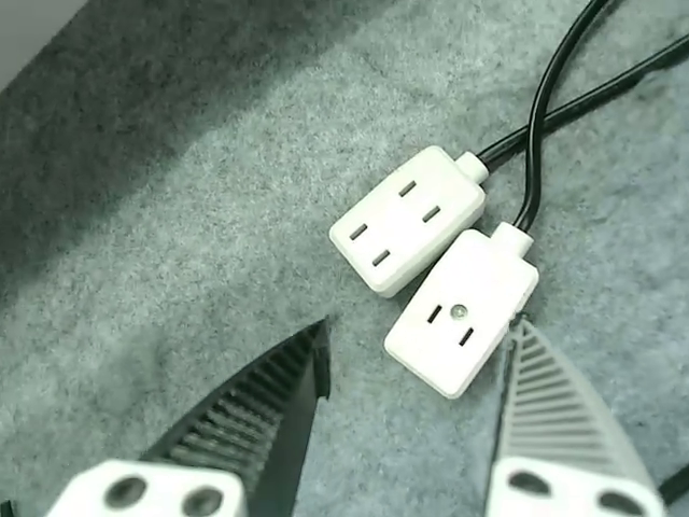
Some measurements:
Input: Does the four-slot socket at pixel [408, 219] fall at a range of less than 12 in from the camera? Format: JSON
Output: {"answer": true}
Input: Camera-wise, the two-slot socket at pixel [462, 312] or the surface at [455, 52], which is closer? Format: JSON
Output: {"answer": "two-slot socket at pixel [462, 312]"}
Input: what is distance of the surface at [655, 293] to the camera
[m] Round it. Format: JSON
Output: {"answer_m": 0.15}
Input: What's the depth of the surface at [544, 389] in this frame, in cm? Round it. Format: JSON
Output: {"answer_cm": 10}
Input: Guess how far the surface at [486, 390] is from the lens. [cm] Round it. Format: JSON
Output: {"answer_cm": 17}
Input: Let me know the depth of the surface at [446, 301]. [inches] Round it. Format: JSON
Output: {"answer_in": 6}
